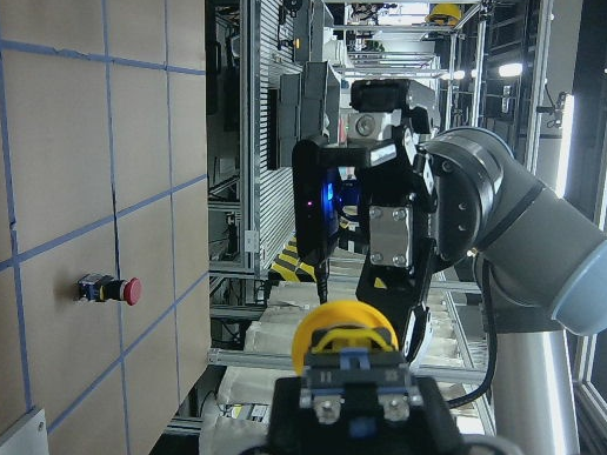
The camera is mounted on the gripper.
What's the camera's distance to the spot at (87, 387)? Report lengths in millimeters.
roughly 814 millimeters

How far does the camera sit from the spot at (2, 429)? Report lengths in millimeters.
roughly 629 millimeters

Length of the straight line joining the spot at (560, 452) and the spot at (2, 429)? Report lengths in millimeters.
roughly 589 millimeters

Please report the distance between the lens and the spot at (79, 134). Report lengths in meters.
roughly 0.746 meters

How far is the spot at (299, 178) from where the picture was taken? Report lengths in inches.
roughly 13.5 inches

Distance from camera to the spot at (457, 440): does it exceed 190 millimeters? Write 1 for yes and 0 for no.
0

